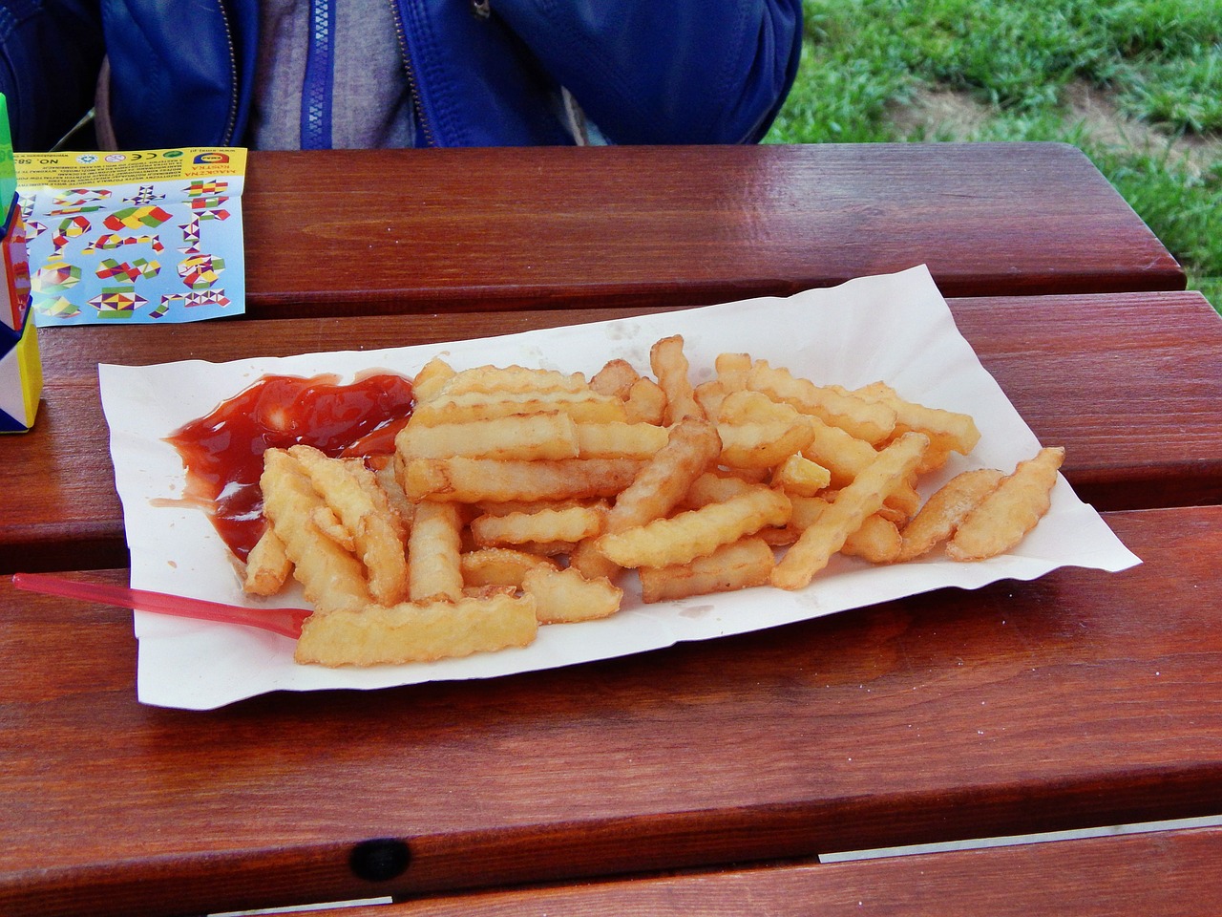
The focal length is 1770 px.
Prompt: Tell me if the golden fried potato seen at <418, 631> would slide into a 3 centimeters opening without touching the sides.
(A) No
(B) Yes
Response: B

Prompt: Please tell me the depth of the crinkle cut fry seen at <305, 538> as seen from the camera.
(A) 315.0 centimeters
(B) 42.3 centimeters
(C) 82.6 centimeters
(D) 161.3 centimeters
Response: B

Prompt: Camera distance of the golden fried potato seen at <418, 631>?
(A) 80.4 centimeters
(B) 39.9 centimeters
(C) 327.6 centimeters
(D) 162.3 centimeters
Response: B

Prompt: How long is the golden fried potato seen at <418, 631> at its longest point?
(A) 5.4 centimeters
(B) 13.0 centimeters
(C) 8.4 centimeters
(D) 3.5 centimeters
Response: A

